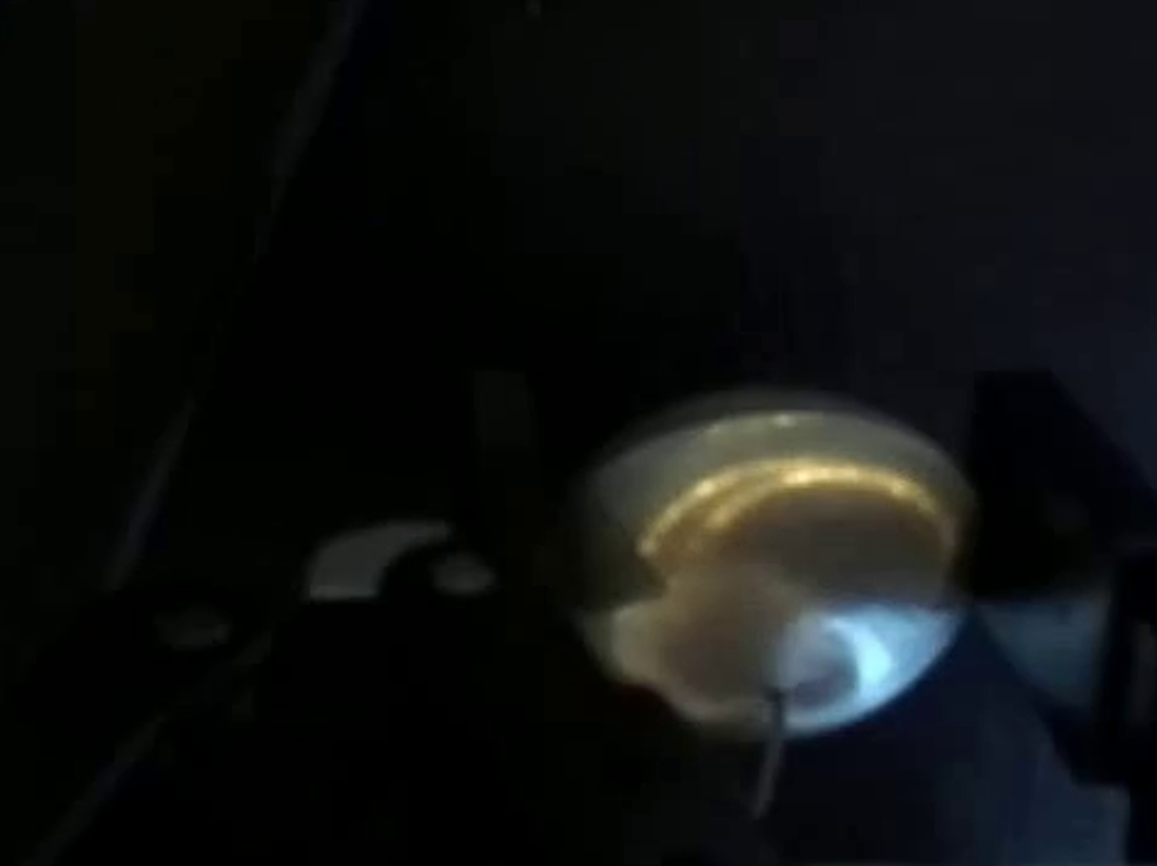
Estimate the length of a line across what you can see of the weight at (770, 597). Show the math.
Actual span ≈ 3.1 cm
Opposite edges: (770, 393), (770, 740)
Apparent span = 740 - 393 = 347 px
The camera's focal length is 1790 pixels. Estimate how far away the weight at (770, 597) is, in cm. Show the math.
Distance from the camera = focal length · actual span / apparent span = 1790 · 3.1 / 347 = 16.0 cm
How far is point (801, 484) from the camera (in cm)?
14.8
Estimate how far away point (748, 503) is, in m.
0.148
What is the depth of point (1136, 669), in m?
0.132
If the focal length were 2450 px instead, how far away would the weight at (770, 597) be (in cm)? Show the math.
Distance from the camera = focal length · actual span / apparent span = 2450 · 3.1 / 347 = 21.9 cm
